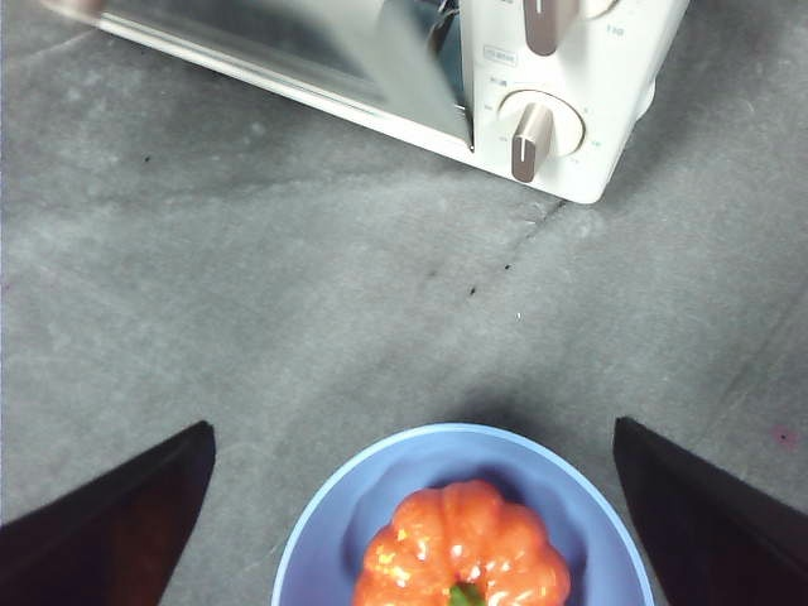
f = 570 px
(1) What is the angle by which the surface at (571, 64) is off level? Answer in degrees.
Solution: 90
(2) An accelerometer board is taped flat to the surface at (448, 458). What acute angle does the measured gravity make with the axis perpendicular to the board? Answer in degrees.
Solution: 59
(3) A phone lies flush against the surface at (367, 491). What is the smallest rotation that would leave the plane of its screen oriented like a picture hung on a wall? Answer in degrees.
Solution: 26
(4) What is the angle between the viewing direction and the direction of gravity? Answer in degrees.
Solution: 20
